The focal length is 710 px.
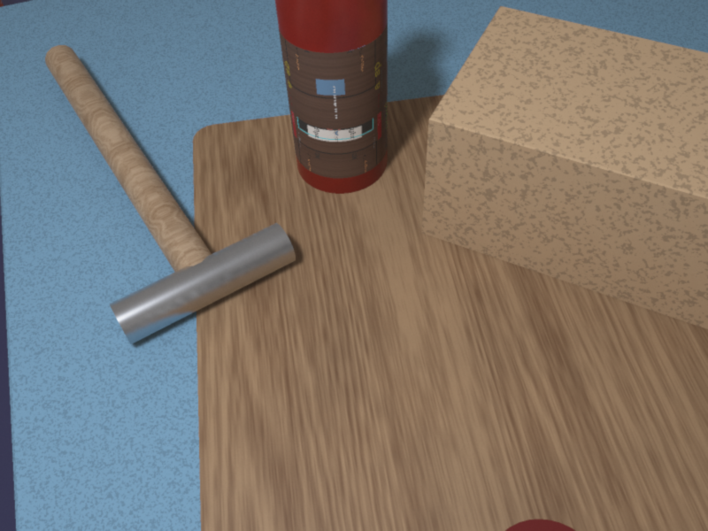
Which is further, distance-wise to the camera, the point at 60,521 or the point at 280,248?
the point at 280,248

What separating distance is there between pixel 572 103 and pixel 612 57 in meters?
0.051

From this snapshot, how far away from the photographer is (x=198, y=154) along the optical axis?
0.519 metres

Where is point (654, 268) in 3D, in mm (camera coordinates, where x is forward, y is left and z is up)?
(395, -167, -2)

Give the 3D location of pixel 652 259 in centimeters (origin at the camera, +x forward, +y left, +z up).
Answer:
(39.1, -16.4, 0.3)

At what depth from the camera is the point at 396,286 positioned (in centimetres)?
43.9

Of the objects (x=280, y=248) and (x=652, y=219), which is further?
(x=280, y=248)

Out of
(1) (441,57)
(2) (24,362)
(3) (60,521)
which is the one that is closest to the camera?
(3) (60,521)

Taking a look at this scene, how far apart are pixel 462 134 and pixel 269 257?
0.135 meters

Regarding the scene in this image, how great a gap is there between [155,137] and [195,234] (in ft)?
0.423

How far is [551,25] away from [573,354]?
20.1 cm

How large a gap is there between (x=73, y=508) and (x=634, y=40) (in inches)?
16.10

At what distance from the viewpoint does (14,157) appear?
524 millimetres

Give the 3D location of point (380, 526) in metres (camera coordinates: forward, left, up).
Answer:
(0.349, -0.013, -0.128)

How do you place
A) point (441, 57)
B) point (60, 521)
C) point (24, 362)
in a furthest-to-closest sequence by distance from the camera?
point (441, 57)
point (24, 362)
point (60, 521)

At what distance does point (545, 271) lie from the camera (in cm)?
43.7

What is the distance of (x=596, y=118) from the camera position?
0.383 meters

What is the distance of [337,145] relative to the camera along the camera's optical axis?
45.4 cm

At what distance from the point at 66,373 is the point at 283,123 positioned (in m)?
0.240

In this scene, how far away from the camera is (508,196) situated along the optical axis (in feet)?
1.326

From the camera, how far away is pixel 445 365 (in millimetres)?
403

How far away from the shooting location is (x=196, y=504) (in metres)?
0.359
